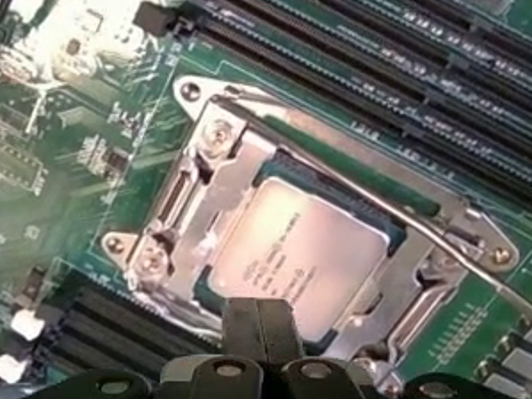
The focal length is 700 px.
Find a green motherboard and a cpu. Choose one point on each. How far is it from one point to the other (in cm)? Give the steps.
Green motherboard: pixel (80, 18), depth ≈ 19.1 cm
Cpu: pixel (296, 248), depth ≈ 19.3 cm
Difference in the image plane ≈ 8.6 cm
Depth difference = 19.3 − 19.1 = 0.2 cm
Straight-line distance = √(difference in the image plane² + depth difference²) = √(8.6² + 0.2²) = 8.6 cm
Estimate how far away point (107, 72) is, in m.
0.20
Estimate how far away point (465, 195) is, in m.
0.18
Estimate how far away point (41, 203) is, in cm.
21.7
